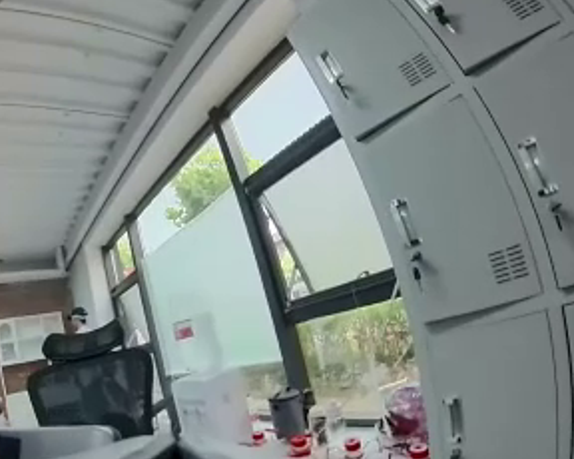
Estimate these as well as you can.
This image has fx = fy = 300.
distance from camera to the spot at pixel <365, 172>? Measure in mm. About 775 mm from the camera.
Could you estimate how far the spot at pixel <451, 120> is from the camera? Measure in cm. 66.1 cm from the camera.
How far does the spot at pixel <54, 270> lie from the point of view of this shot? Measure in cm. About 353.5 cm from the camera.
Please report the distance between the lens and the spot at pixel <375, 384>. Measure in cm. About 156.6 cm.
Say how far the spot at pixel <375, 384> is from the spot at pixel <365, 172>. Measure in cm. About 128.3 cm apart.
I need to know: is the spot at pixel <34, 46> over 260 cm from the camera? nope
